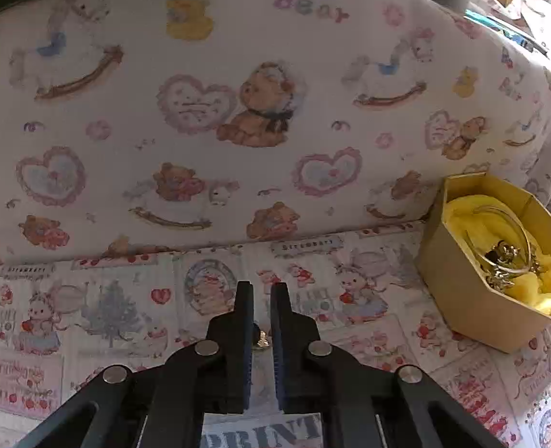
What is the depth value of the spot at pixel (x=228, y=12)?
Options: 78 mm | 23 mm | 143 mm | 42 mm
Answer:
78 mm
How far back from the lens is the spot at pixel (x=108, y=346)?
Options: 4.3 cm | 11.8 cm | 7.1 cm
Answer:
11.8 cm
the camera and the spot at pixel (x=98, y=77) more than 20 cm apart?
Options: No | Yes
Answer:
No
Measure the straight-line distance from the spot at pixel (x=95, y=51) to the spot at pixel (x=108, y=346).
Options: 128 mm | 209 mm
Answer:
128 mm
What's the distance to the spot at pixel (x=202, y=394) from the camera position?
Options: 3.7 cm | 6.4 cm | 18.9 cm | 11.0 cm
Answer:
6.4 cm
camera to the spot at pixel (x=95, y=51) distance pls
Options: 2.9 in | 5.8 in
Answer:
2.9 in
